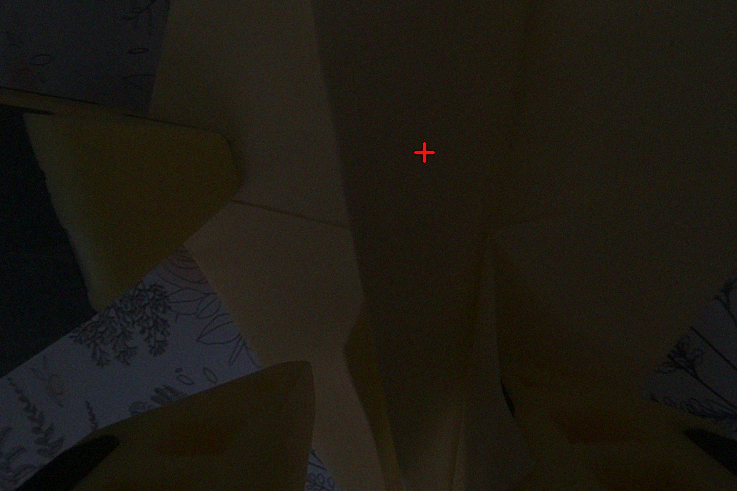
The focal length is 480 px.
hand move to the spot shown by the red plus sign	Right 0.6cm / up 4.0cm / forward 2.2cm.
